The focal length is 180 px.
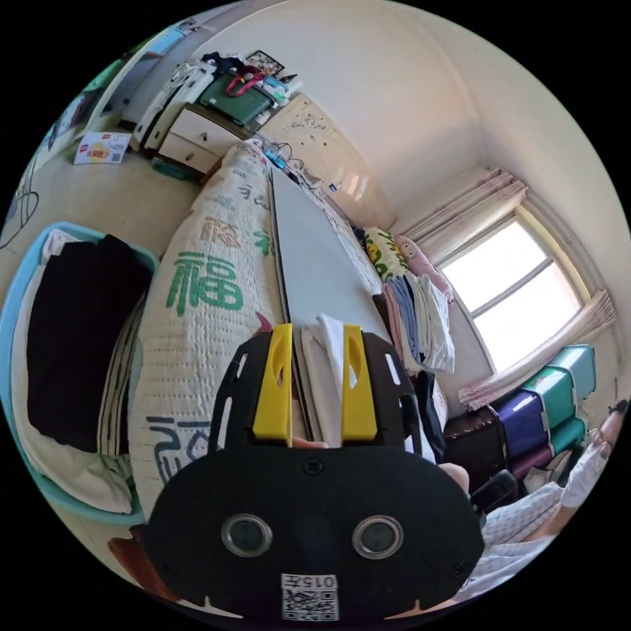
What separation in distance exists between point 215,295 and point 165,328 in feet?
0.28

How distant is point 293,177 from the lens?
1223 millimetres

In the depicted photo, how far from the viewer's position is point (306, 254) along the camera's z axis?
0.51 meters

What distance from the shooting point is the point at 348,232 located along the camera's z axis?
5.745 feet

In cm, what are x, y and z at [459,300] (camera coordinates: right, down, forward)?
(186.4, -28.1, 200.2)

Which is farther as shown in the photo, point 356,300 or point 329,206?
point 329,206

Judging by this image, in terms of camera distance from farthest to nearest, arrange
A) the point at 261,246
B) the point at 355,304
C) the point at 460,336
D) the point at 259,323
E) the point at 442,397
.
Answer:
the point at 460,336 → the point at 442,397 → the point at 355,304 → the point at 261,246 → the point at 259,323

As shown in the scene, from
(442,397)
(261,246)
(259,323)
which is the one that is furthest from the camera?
(442,397)

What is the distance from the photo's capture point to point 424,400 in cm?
65.8

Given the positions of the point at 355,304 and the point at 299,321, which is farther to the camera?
the point at 355,304

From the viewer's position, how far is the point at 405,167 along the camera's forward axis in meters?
1.89

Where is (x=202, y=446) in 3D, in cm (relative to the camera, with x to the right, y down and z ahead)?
(-10.8, 11.6, 12.8)

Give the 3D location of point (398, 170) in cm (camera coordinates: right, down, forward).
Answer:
(113.6, -214.5, 193.7)

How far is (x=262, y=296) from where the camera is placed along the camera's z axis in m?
0.31

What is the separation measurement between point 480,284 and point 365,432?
296.7cm

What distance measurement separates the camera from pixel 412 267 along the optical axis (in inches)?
72.11

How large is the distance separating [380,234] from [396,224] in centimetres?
107.1

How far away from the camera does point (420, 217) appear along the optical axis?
2.32 metres

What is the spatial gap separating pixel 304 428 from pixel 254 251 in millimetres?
345

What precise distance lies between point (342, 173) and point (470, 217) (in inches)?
72.82

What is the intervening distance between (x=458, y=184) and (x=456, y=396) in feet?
10.31

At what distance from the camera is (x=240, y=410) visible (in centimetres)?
6.7

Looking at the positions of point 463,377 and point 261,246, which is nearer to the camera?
point 261,246
